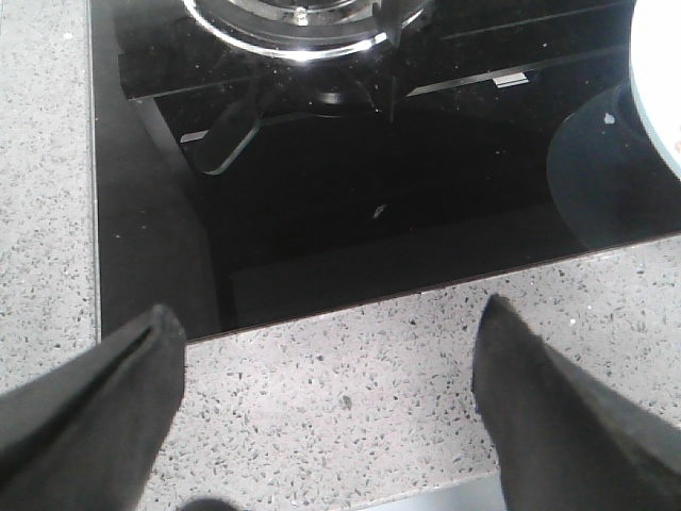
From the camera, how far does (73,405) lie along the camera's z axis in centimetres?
7.2

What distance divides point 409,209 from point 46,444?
22.6 cm

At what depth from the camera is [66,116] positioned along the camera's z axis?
0.312 metres

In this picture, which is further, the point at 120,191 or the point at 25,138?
the point at 25,138

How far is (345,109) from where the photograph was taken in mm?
304

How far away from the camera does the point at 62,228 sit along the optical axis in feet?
0.922

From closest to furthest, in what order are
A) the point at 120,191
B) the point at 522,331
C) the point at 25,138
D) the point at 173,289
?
1. the point at 522,331
2. the point at 173,289
3. the point at 120,191
4. the point at 25,138

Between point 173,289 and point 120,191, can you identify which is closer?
point 173,289

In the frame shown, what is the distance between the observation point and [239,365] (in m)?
0.247

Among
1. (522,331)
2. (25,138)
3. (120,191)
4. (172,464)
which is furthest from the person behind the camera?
(25,138)

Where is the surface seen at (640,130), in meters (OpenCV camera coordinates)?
(0.165, -0.056, 0.291)

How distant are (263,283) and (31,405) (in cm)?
19.2

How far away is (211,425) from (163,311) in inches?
6.07

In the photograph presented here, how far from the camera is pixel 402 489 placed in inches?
8.82

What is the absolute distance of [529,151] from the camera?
0.944 ft

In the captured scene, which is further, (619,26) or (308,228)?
(619,26)

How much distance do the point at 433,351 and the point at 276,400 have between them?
0.252 feet

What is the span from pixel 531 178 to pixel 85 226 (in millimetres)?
240

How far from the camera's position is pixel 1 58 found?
334 mm

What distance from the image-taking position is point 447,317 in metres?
0.254

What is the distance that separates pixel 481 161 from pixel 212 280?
15.7 centimetres

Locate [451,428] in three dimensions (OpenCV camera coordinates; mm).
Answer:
(49, 88, 234)

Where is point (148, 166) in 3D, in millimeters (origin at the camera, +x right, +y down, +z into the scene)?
(-107, -36, 292)
